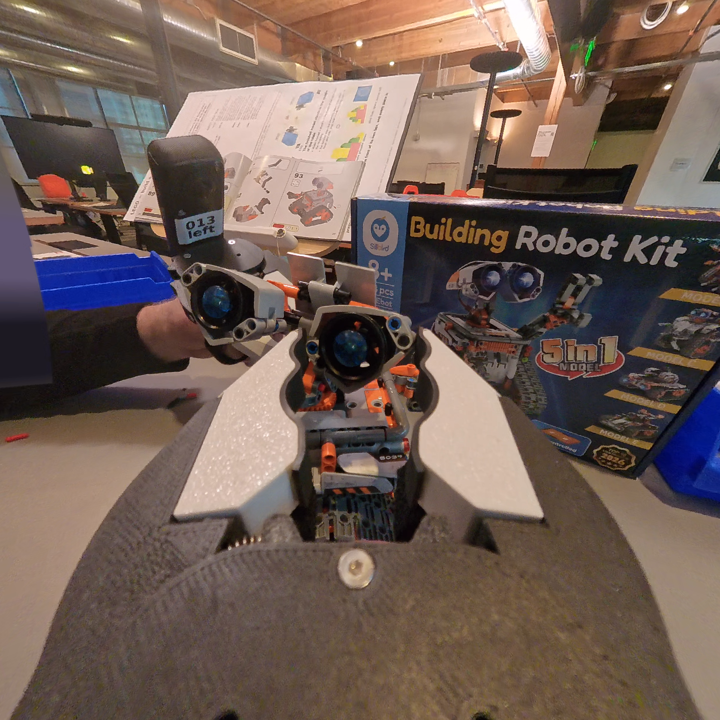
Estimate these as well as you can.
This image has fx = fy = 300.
**Question:** Which one is less deep in the scene, pixel (403, 517) or pixel (498, 44)?
**Answer:** pixel (403, 517)

**Question:** Please report the distance between the lens and pixel (540, 371).
**Answer:** approx. 28.5 centimeters

**Question:** Would pixel (353, 614) be farther from the viewpoint than pixel (177, 46)?
**Answer:** nope

**Question:** Estimate depth: pixel (367, 124).
**Answer:** approx. 43.3 centimeters

**Question:** Please report the distance between the lens and pixel (266, 389).
**Answer:** approx. 9.4 centimeters

**Question:** Measure how far pixel (403, 517) and pixel (498, 44) are from each other.
**Answer:** approx. 648.3 centimeters

**Question:** In three-dimensional space, how far apart are pixel (177, 46) and pixel (367, 124)?
**Answer:** approx. 598.4 centimeters

